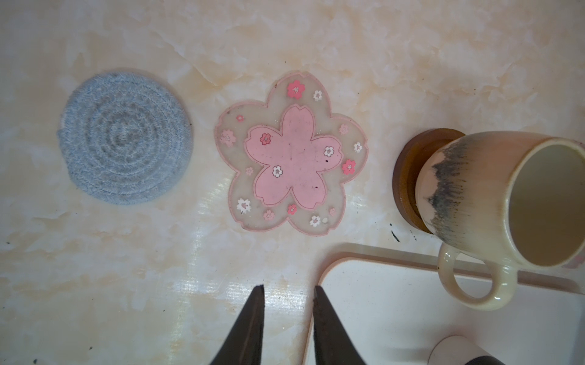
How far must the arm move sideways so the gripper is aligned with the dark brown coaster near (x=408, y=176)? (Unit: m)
right: 0.129 m

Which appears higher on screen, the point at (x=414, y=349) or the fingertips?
the fingertips

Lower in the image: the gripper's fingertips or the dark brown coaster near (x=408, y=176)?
the gripper's fingertips

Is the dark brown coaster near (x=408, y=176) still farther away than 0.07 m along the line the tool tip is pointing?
yes

